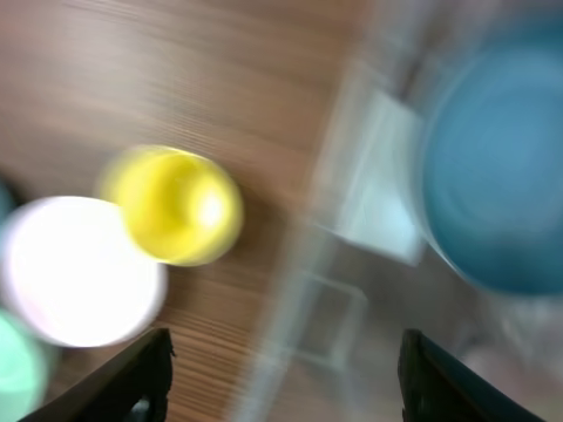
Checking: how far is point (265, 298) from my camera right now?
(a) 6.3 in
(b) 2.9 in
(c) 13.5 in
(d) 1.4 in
(c)
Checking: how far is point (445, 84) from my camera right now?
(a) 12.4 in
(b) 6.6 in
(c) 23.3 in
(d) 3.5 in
(a)
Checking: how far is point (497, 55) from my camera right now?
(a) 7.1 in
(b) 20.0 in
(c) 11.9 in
(c)
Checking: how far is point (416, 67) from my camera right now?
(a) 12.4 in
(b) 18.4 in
(a)
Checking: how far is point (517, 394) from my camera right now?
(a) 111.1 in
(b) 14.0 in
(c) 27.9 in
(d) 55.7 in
(b)
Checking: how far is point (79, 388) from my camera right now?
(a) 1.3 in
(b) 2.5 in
(b)
